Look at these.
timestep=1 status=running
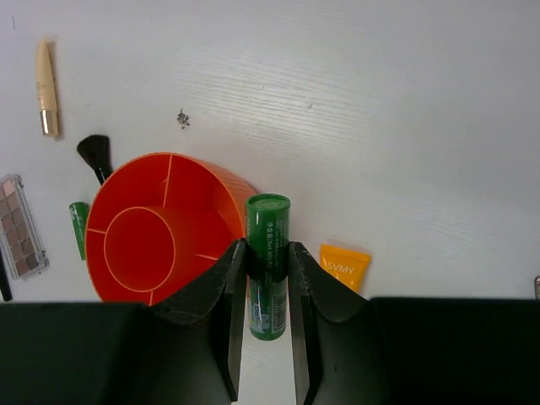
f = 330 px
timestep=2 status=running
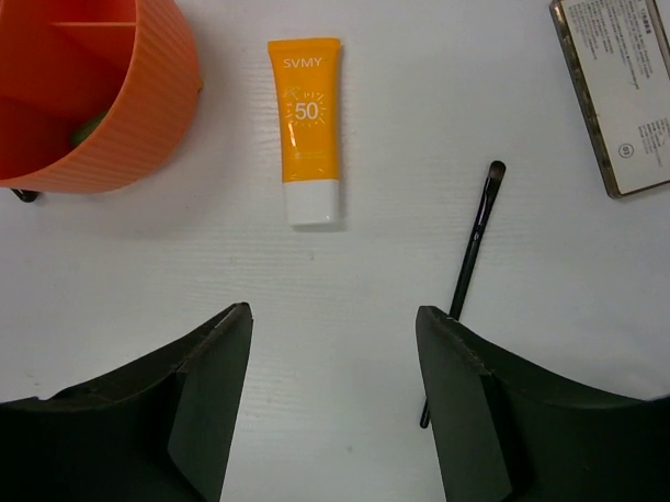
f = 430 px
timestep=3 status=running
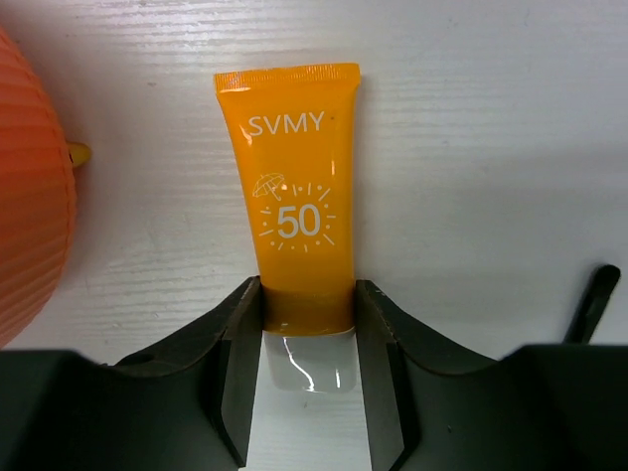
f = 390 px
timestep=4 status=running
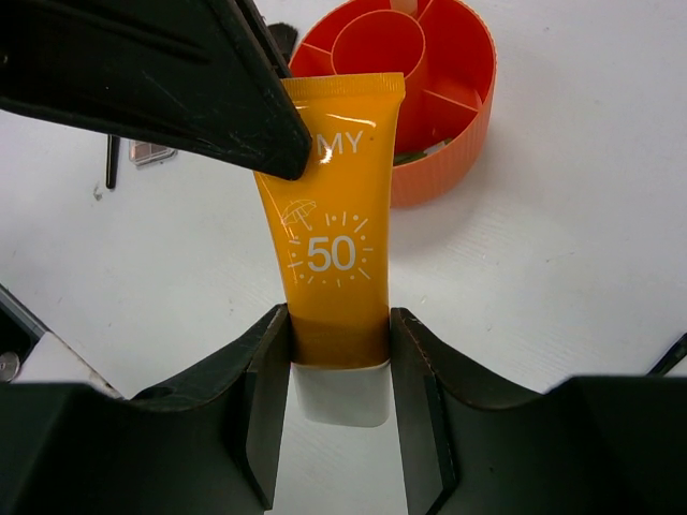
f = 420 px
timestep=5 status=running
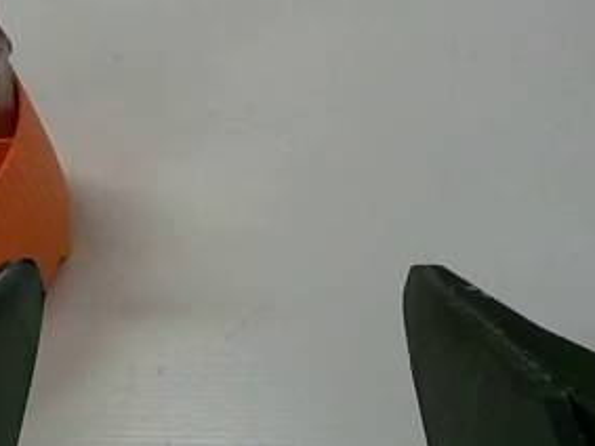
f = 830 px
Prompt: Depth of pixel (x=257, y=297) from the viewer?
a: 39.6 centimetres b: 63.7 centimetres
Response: a

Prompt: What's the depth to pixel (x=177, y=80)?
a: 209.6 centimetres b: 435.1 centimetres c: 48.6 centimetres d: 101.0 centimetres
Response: c

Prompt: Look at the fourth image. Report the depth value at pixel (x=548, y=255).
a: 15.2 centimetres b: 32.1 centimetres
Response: b

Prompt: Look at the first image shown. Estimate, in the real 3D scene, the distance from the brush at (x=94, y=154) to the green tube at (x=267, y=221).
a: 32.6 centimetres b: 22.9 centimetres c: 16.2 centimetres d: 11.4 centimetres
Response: a

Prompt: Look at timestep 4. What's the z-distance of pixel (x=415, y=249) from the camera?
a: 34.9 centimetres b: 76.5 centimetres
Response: a

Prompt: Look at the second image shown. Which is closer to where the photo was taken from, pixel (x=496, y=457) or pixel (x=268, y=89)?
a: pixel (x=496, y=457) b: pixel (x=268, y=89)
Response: a

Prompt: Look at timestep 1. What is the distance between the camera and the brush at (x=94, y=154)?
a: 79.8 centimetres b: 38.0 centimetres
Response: b

